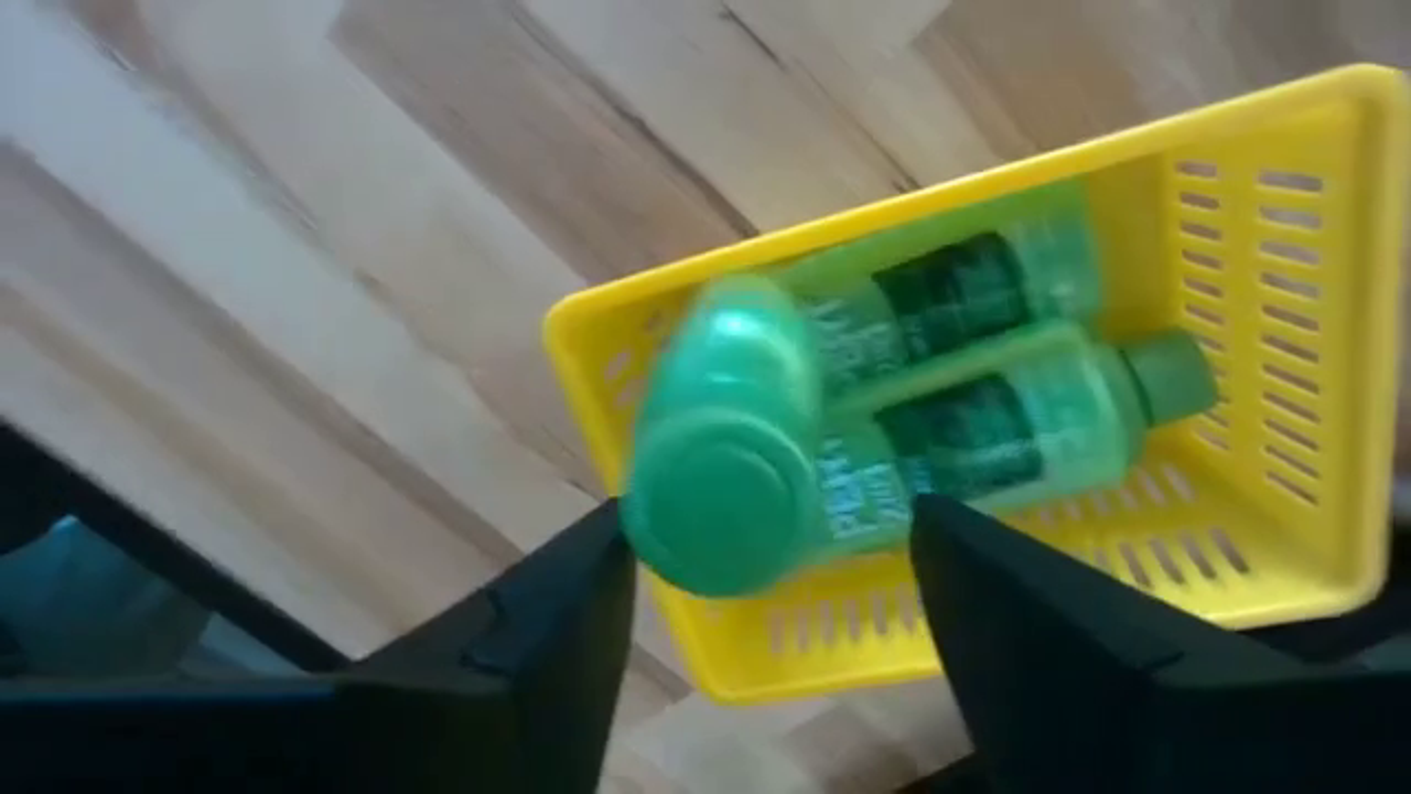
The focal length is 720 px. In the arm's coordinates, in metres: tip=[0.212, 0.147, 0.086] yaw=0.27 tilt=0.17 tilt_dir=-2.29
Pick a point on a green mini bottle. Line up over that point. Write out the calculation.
Green mini bottle: pixel (728, 475)
Where the gripper would land: (810, 307)
Error right in the picture ≈ -0.007 m
Error up in the picture ≈ 0.017 m (measured parallel to the ground, though from here the point appears below the landing spot)
Picture right, in the arm's axes = (cos(yaw), sin(yaw)) = (cos(0.27), sin(0.27)) = (0.964, 0.267)
Picture up, in the arm's axes = (-sin(yaw), cos(yaw)) = (-0.267, 0.964)
Move = error right × picture right + error up × picture up = -0.007 × (0.964, 0.267) + 0.017 × (-0.267, 0.964) = (-0.011, 0.015) m
Target = tip + move = (0.212, 0.147) + (-0.011, 0.015) = (0.201, 0.162) m
Length of the move = √((-0.011)² + 0.015²) = 0.019 m
Lined up to begin with (within 0.02 m)? 0.019 < 0.02, so yes
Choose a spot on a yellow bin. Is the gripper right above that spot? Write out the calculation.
Yellow bin: pixel (1235, 153)
Where the gripper would land: (810, 307)
Error right in the picture ≈ 0.083 m
Error up in the picture ≈ 0.046 m
Picture right, in the arm's axes = (cos(yaw), sin(yaw)) = (cos(0.27), sin(0.27)) = (0.964, 0.267)
Picture up, in the arm's axes = (-sin(yaw), cos(yaw)) = (-0.267, 0.964)
Move = error right × picture right + error up × picture up = 0.083 × (0.964, 0.267) + 0.046 × (-0.267, 0.964) = (0.068, 0.067) m
Target = tip + move = (0.212, 0.147) + (0.068, 0.067) = (0.280, 0.214) m
Length of the move = √(0.068² + 0.067²) = 0.095 m
Lined up (within 0.02 m)? 0.095 ≥ 0.02, so no
